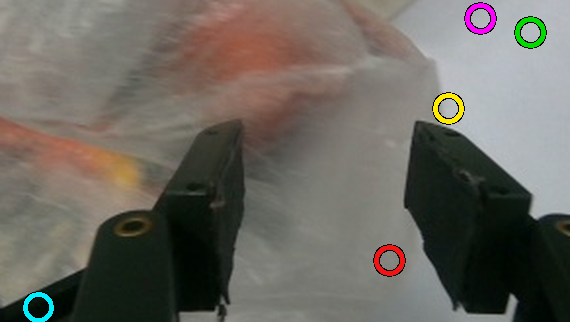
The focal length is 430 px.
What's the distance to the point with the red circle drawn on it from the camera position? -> The point with the red circle drawn on it is at a depth of 20.2 centimeters.
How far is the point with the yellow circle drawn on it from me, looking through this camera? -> The distance between the lens and the point with the yellow circle drawn on it is 25.9 centimeters.
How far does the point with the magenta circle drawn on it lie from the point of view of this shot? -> The picture puts the point with the magenta circle drawn on it at a depth of 30.1 centimeters.
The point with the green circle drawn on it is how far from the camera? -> Seen from the camera, the point with the green circle drawn on it lies at a depth of 29.4 centimeters.
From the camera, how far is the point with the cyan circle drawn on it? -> In this image, the depth of the point with the cyan circle drawn on it is roughly 6.7 centimeters.
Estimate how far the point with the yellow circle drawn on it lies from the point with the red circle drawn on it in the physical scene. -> The Euclidean distance from the point with the red circle drawn on it to the point with the yellow circle drawn on it measures 11.0 centimeters.
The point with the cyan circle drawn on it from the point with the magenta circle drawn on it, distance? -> The distance from the point with the cyan circle drawn on it to the point with the magenta circle drawn on it is 32.1 centimeters.
